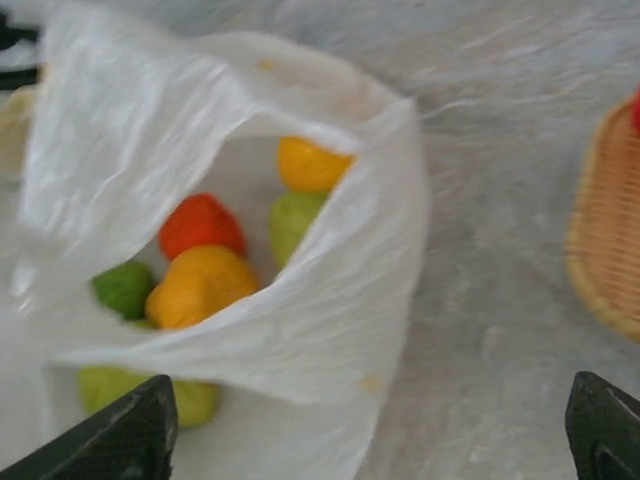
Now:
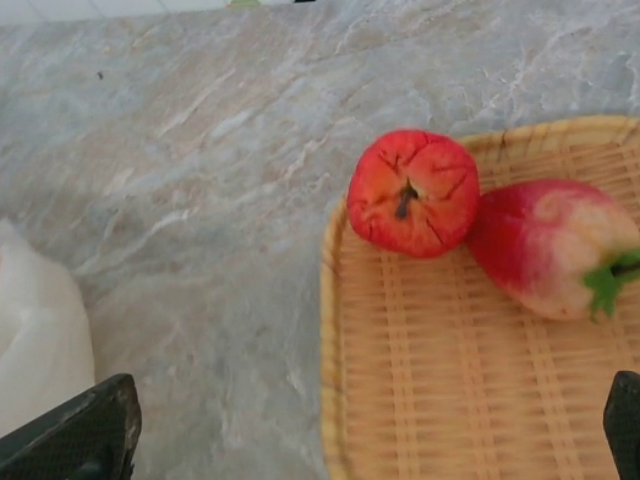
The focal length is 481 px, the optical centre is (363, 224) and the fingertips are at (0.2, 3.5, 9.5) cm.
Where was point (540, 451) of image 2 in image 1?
out of view
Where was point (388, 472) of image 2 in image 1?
[612, 276]
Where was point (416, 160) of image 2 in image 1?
out of view
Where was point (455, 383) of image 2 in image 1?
out of view
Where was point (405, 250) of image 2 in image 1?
out of view
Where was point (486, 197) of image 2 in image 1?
out of view
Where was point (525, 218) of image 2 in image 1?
out of view
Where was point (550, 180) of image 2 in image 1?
out of view
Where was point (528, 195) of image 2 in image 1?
out of view
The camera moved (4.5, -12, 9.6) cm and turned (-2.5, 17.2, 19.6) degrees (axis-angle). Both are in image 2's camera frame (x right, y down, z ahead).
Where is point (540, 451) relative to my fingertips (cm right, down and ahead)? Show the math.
Same point in image 1: out of view, so can't triangulate
Depth: about 19.5 cm
Right of the camera: about 7.3 cm
Down from the camera: about 9.3 cm
From the fingertips = (right, down, depth) - fingertips = (7.3, 9.3, 19.5) - (0.2, 3.5, 9.5) = (7.1, 5.8, 10.0) cm
Between the fingers? no
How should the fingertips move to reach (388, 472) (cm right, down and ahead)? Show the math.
Same point in image 1: (612, 276)
Lens distortion: small
Without the rotation = (612, 276) rotated by (2.5, -17.2, -19.6) degrees = (451, 196)
Parallax in y = 196 - 472 = -276 px
Pixels from centre = 196 - 224 = -28 px
Depth = (focal length * move down - pixels from centre * move ahead) / parallax = (481 * (-12) - (-28) * 9.6) / (-276) = (-5772 - (-268.8)) / (-276) = -5503.2 / (-276) = 19.9 cm
Right of the camera = (x - centre x) * depth / focal length = (388 - 363) * 19.9 / 481 = 1.0 cm
Down from the camera = (y - centre y) * depth / focal length = (472 - 224) * 19.9 / 481 = 10.3 cm
From the fingertips = (right, down, depth) - fingertips = (1.0, 10.3, 19.9) - (0.2, 3.5, 9.5) = (0.8, 6.8, 10.4) cm
Between the fingers? no
